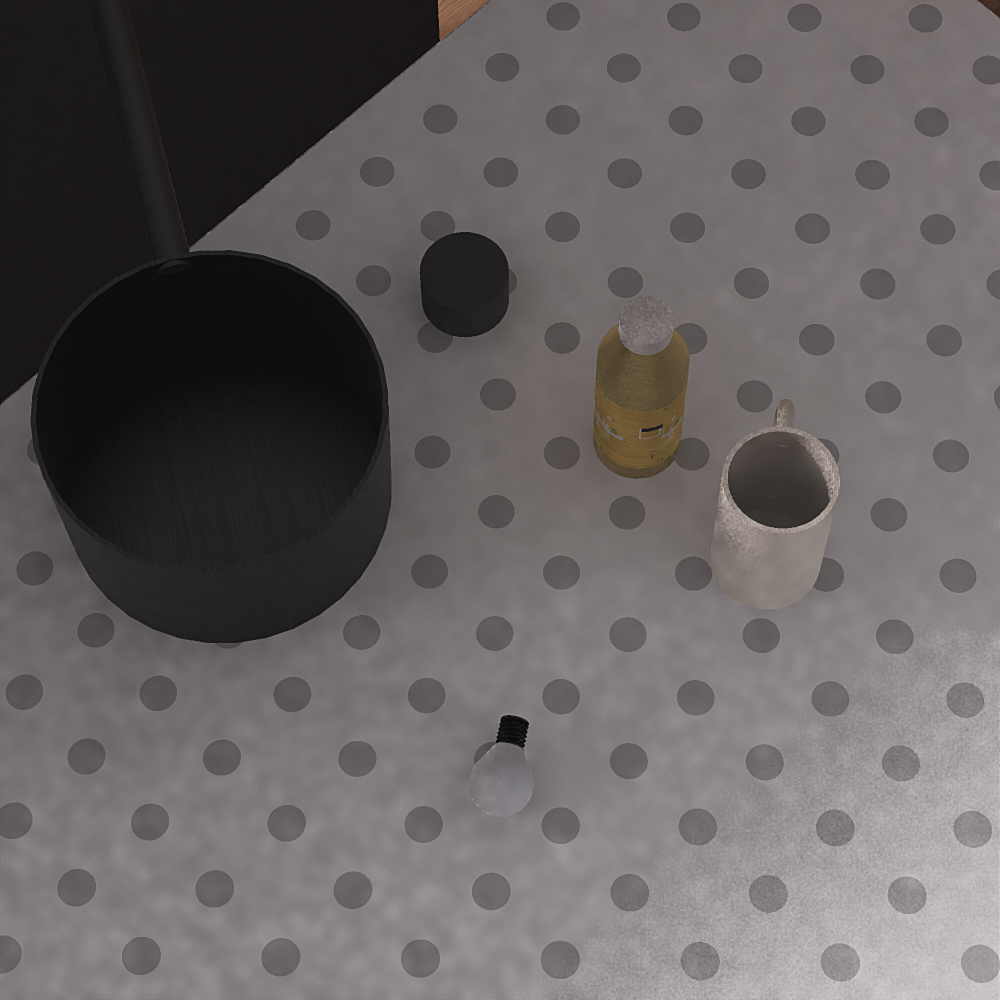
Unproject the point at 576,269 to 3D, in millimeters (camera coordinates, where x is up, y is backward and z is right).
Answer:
(142, -1756, 47)

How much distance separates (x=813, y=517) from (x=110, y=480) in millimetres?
416

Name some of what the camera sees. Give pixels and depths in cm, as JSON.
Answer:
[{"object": "mug", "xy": [775, 496], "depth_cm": 166.6}, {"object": "pot", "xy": [210, 418], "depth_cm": 171.2}]

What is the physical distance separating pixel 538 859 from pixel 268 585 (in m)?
0.216

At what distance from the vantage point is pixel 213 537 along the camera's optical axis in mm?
1680

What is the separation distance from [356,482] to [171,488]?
110 mm

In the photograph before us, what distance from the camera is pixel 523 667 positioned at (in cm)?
164.9

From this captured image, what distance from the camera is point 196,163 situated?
2.399 m

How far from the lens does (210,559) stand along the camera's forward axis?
167.4cm

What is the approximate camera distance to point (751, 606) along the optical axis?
1662 millimetres

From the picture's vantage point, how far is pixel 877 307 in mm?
1743

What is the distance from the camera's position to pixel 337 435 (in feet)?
5.598

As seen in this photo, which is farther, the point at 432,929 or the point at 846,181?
the point at 846,181

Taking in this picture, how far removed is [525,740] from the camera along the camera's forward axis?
161.1cm

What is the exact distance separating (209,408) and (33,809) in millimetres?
266

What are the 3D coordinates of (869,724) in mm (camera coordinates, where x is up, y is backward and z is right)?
(-129, -1633, 212)

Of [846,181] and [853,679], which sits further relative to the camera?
[846,181]
